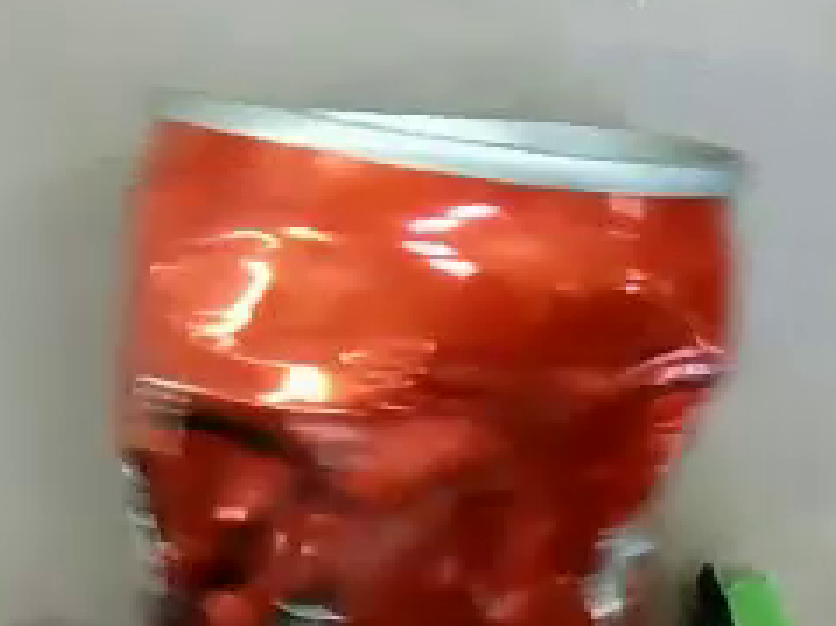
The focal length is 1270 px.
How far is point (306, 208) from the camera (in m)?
0.094
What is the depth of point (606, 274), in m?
0.093
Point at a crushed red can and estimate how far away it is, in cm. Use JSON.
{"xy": [424, 344], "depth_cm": 9.2}
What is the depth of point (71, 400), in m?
0.138
